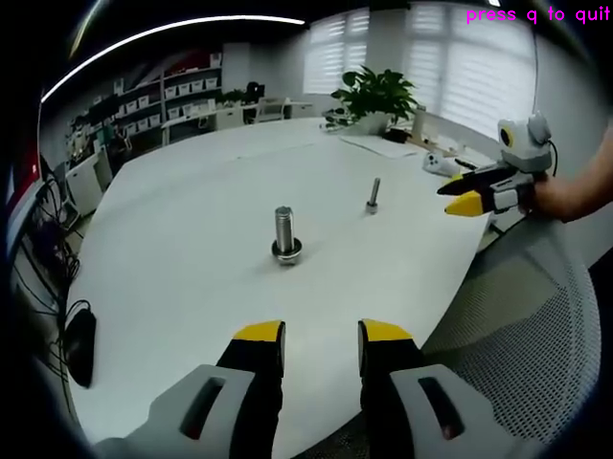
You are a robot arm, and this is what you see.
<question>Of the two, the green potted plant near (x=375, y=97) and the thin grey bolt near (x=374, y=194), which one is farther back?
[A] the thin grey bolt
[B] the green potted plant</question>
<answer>B</answer>
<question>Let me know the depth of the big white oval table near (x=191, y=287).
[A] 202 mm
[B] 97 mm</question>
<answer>A</answer>
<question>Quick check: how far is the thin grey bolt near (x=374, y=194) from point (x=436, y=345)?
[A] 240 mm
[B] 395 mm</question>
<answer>A</answer>
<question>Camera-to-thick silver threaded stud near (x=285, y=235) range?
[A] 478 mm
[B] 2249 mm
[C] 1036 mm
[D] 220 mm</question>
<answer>D</answer>
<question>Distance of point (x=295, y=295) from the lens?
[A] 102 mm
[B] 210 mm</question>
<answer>B</answer>
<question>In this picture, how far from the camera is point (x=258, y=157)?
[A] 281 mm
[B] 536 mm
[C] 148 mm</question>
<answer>B</answer>
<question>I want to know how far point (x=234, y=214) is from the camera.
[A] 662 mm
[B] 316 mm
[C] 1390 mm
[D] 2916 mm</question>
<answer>B</answer>
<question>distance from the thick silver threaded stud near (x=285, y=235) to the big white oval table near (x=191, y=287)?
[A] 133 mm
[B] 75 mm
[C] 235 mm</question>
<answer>A</answer>
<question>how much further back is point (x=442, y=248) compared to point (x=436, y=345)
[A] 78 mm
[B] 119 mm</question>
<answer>B</answer>
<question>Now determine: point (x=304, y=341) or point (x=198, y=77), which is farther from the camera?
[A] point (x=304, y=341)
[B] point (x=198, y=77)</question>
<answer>B</answer>
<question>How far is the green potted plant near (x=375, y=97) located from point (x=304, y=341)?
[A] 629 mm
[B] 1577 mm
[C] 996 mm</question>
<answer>C</answer>
